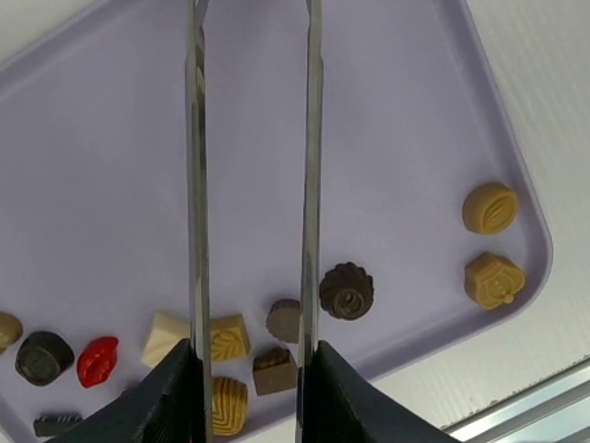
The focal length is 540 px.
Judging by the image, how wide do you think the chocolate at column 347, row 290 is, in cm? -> 2.6cm
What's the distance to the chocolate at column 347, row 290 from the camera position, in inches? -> 10.2in
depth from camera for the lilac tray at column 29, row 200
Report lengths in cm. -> 26.2cm
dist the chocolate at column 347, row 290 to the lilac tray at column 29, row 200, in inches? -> 6.4in
